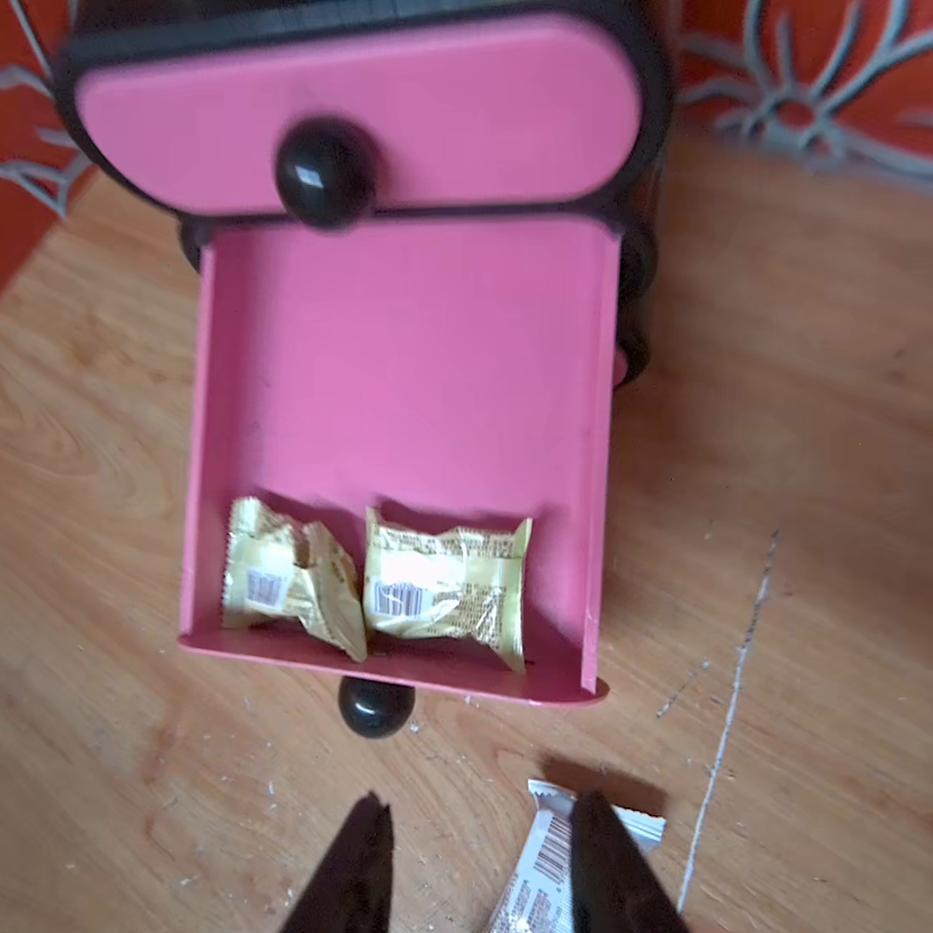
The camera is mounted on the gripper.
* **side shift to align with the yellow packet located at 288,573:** Left by 8.1 centimetres
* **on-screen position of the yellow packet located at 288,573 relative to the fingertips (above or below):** Above
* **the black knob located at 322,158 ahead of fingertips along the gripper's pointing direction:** 12.5 centimetres
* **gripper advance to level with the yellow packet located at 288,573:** 13.7 centimetres
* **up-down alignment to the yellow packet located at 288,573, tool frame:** Down by 4.4 centimetres
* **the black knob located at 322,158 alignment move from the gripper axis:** Left by 4.7 centimetres; up by 9.6 centimetres
